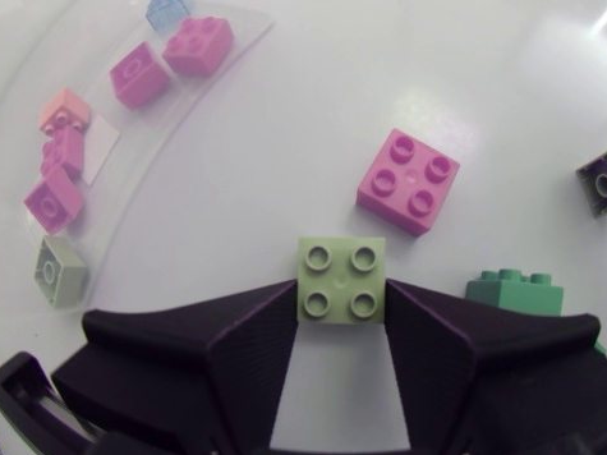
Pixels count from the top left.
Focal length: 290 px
How wide do my fingers need to spread to hold the green brick at (340,261) in millimetres?
Answer:
Looks like 29 mm.
In this picture, how far from the camera is the pink brick at (197,46) in millimetres?
Answer:
The camera is 126 mm from the pink brick at (197,46).
